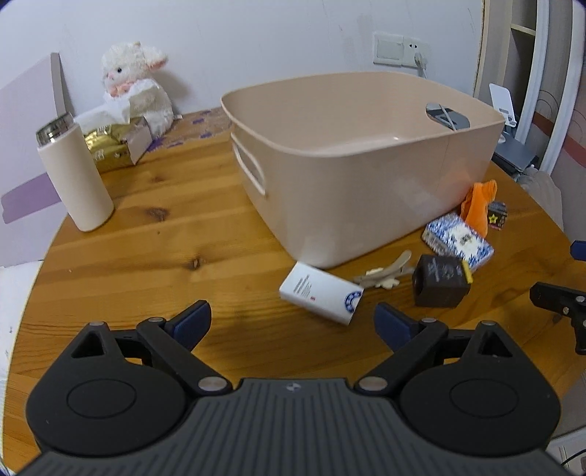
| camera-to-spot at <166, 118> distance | 49.1 cm. |
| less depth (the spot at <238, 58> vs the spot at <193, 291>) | The spot at <193, 291>. |
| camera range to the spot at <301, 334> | 19.3 cm. |
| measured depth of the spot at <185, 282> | 23.0 cm. |
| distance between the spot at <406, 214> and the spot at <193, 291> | 19.4 cm. |
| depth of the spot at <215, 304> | 21.4 cm. |
